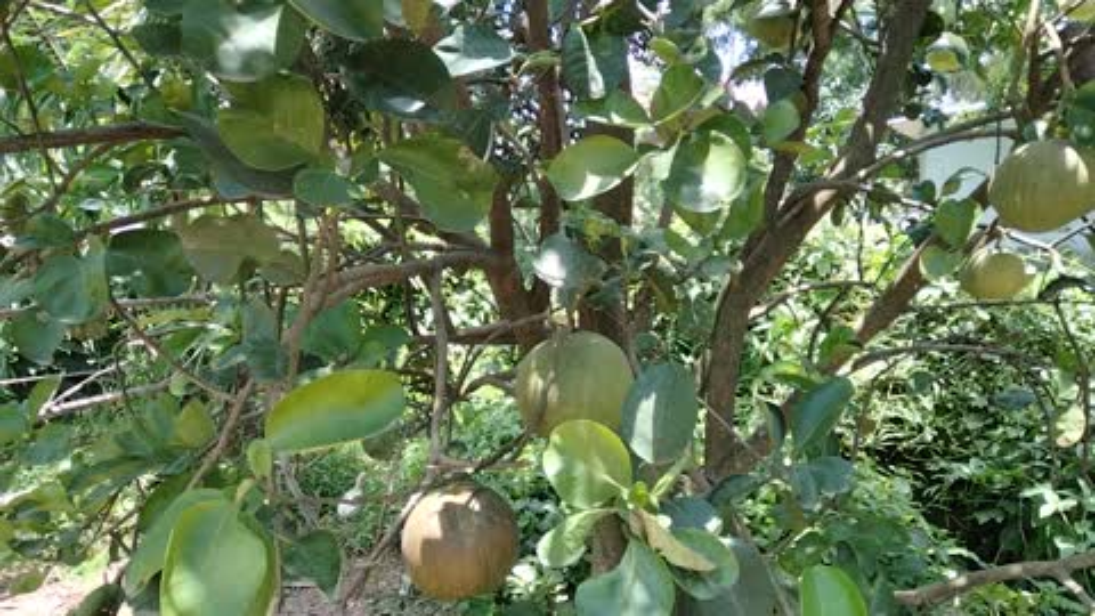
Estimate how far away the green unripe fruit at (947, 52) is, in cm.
131.5
